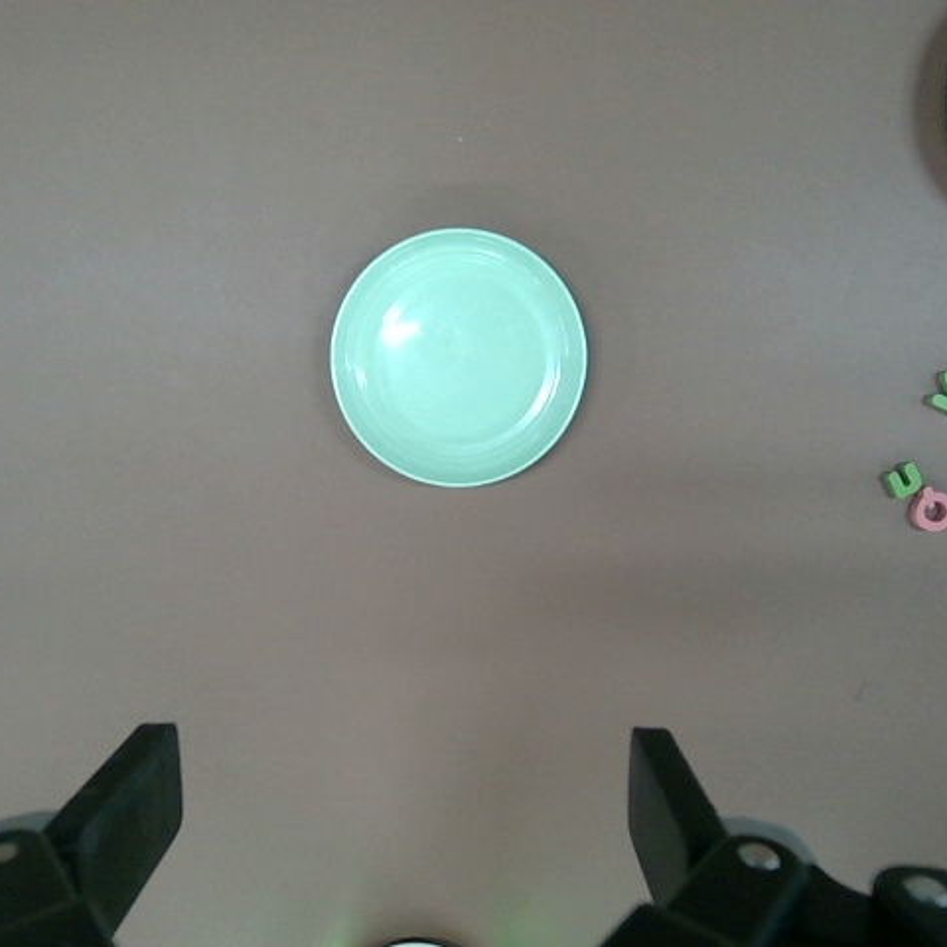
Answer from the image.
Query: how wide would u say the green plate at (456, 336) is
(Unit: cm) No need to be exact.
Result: approximately 20cm
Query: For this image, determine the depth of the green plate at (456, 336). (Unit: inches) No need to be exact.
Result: approximately 24in
